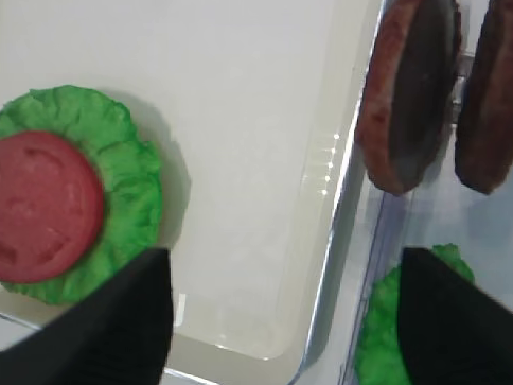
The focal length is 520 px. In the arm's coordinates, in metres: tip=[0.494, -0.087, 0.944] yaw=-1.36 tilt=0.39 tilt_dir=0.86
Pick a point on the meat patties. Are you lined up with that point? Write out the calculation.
Meat patties: pixel (497, 88)
Where the gripper would land: (353, 203)
Offset right in the image ≈ 0.056 m
Offset up in the image ≈ 0.050 m
Image right, in the arm's axes = (cos(yaw), sin(yaw)) = (cos(-1.36), sin(-1.36)) = (0.209, -0.978)
Image up, in the arm's axes = (-sin(yaw), cos(yaw)) = (0.978, 0.209)
Move = offset right · image right + offset up · image up = 0.056 · (0.209, -0.978) + 0.050 · (0.978, 0.209) = (0.061, -0.044) m
New position = tip + move = (0.494, -0.087) + (0.061, -0.044) = (0.555, -0.131) m
Distance to move = √(0.061² + (-0.044)²) = 0.075 m
Lined up (within 0.02 m)? 0.075 ≥ 0.02, so no
